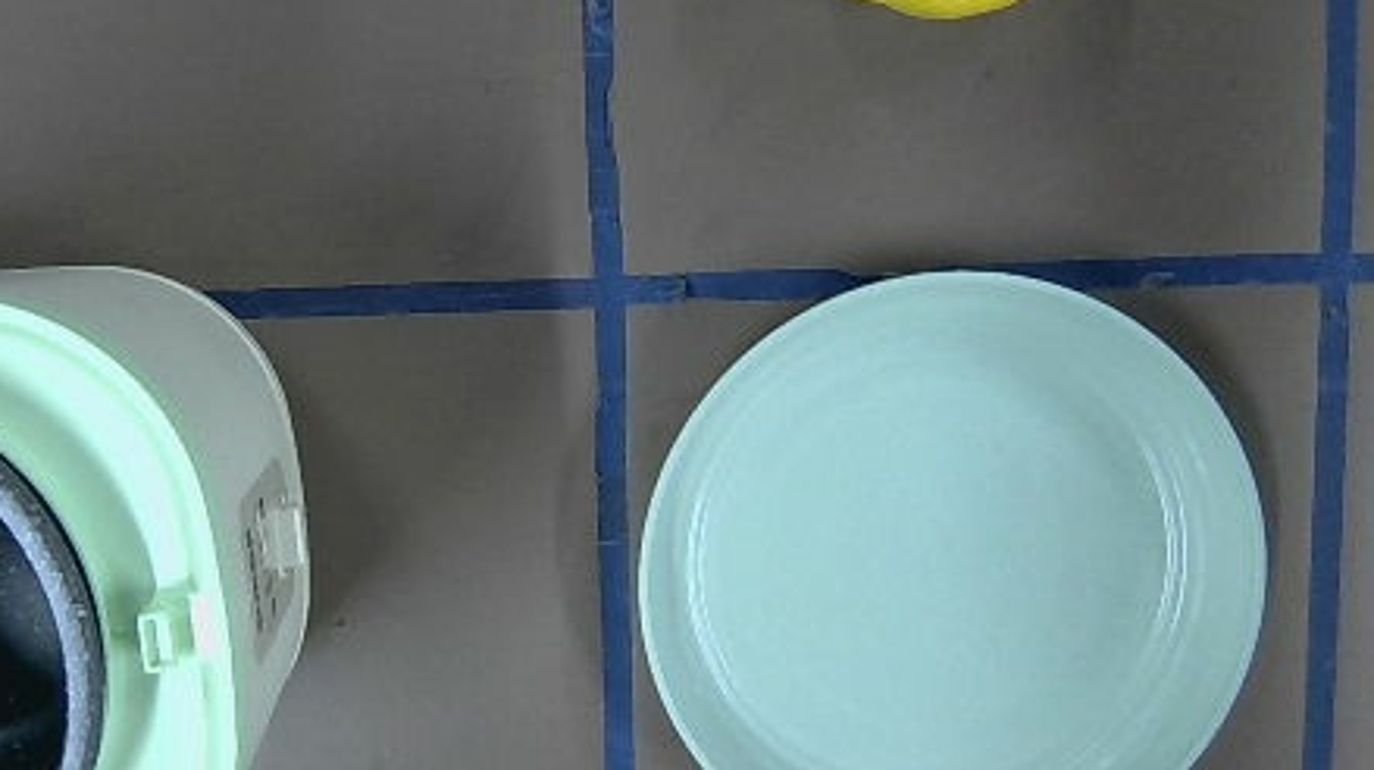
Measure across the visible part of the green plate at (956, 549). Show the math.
Real size ≈ 20.3 cm
Edge pixels: (690, 745), (1215, 403)
Size in the image = √((1215 - 690)² + (745 - 403)²) = 627 px
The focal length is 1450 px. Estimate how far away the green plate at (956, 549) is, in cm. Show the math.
Depth = focal length × real size / size in the image = 1450 × 20.3 / 627 = 46.9 cm
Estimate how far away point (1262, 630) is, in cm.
49.3
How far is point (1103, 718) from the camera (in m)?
0.49
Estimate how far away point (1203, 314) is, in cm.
48.0
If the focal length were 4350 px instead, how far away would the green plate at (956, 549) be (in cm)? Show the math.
Depth = focal length × real size / size in the image = 4350 × 20.3 / 627 = 140.8 cm
